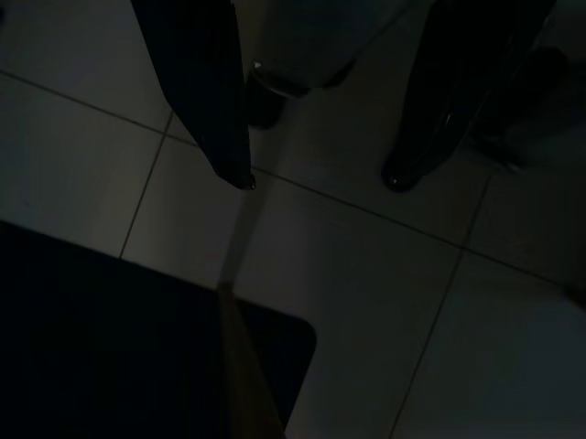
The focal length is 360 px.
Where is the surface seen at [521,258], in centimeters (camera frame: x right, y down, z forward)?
(43.9, 6.7, 70.0)

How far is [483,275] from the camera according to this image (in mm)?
697

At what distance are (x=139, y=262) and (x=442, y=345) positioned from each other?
1.919 feet

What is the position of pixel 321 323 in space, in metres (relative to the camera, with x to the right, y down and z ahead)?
(0.052, 0.184, 0.675)

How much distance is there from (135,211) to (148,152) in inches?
4.16

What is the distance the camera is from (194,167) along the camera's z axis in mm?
637

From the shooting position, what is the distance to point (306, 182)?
2.145ft

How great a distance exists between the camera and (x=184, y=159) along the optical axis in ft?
2.083

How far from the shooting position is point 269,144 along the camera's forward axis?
2.112 feet

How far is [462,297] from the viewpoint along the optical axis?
697mm

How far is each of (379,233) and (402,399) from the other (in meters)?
0.329

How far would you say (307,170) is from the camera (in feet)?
2.140

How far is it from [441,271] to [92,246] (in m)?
0.633

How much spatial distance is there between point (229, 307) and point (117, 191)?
0.928ft

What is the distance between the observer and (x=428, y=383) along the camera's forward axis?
27.77 inches

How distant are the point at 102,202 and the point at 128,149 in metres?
0.102

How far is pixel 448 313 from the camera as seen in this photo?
697 mm

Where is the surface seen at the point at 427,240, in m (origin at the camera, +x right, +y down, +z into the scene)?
(0.249, 0.030, 0.683)
